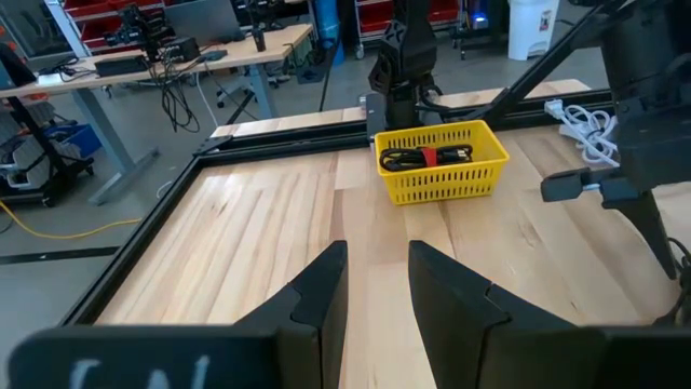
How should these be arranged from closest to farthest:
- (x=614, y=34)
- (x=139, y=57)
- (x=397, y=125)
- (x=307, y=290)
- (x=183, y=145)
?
(x=307, y=290), (x=614, y=34), (x=397, y=125), (x=139, y=57), (x=183, y=145)

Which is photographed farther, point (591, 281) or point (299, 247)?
point (299, 247)

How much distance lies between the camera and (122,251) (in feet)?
1.45

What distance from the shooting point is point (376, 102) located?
2.223ft

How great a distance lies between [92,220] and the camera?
2.24 m

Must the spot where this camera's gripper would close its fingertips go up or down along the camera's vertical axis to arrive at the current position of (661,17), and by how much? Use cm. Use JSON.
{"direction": "up", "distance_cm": 14.3}

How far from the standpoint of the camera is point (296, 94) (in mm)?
3434

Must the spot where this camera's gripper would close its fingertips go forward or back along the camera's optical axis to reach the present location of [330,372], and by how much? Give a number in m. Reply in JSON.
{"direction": "back", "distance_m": 0.036}

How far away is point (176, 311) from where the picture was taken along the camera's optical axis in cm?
36.6

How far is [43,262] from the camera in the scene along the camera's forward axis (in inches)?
77.35

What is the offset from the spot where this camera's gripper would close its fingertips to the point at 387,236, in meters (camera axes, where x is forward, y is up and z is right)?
(0.302, -0.026, 0.035)

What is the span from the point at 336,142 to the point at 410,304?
342 mm

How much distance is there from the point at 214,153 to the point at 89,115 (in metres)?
2.33

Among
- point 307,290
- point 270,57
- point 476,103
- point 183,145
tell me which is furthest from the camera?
point 183,145

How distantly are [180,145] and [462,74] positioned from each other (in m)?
2.62

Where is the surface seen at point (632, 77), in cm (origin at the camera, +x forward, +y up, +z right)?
(25.6, 8.9, 21.0)

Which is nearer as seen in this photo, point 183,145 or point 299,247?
point 299,247

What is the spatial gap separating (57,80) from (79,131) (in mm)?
1177

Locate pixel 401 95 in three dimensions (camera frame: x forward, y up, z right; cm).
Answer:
(54.8, 16.0, 8.3)

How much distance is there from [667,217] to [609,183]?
0.508 feet

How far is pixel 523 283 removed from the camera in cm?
32.9

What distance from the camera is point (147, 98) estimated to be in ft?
14.12

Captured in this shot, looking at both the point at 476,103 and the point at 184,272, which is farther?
the point at 476,103

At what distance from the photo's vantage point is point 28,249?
6.852 ft

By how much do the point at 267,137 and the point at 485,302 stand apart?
631mm

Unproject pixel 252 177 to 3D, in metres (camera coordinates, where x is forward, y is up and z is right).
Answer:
(0.572, 0.033, -0.158)

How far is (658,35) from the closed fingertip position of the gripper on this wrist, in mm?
277
